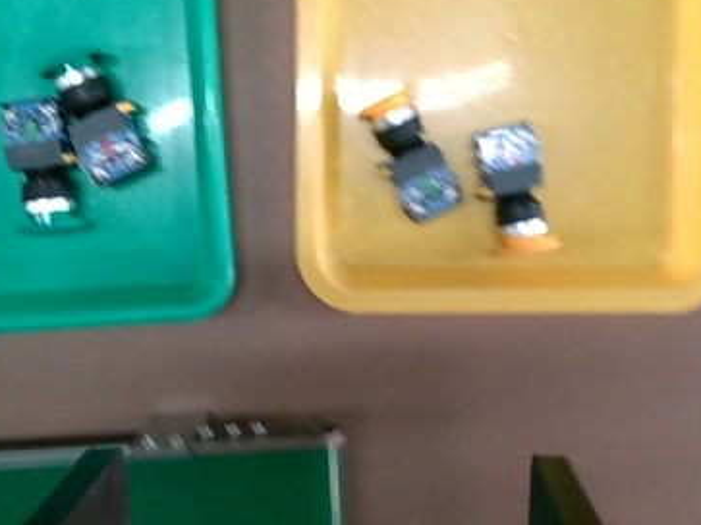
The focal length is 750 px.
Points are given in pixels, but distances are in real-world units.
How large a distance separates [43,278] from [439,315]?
0.25m

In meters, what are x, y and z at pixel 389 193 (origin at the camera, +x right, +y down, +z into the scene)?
(0.025, -0.044, 0.469)

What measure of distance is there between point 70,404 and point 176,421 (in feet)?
0.24

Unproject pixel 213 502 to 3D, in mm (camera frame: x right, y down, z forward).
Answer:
(-75, 131, 422)

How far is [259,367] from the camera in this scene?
0.48 m

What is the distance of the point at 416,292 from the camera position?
45.6 centimetres

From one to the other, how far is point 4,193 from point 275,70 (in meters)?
0.18

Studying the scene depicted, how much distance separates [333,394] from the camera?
1.596 ft

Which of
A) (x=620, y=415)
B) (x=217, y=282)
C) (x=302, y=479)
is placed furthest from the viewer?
(x=620, y=415)

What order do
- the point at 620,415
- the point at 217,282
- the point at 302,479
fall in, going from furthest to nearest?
the point at 620,415 → the point at 217,282 → the point at 302,479

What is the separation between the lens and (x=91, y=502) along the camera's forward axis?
0.460 ft

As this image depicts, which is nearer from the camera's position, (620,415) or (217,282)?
(217,282)

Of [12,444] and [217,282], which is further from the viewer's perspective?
[12,444]

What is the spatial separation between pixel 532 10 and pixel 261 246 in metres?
0.23

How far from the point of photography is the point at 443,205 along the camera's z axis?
1.453ft

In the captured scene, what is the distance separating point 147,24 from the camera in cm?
45.5

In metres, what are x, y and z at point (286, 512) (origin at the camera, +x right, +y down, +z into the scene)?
(-0.035, 0.137, 0.424)

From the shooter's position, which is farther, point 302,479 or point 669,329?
point 669,329

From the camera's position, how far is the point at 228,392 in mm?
486

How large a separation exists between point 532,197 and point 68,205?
0.905 feet

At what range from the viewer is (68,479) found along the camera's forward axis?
0.14m

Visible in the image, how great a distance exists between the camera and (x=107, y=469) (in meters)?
0.15

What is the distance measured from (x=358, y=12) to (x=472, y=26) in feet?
0.23
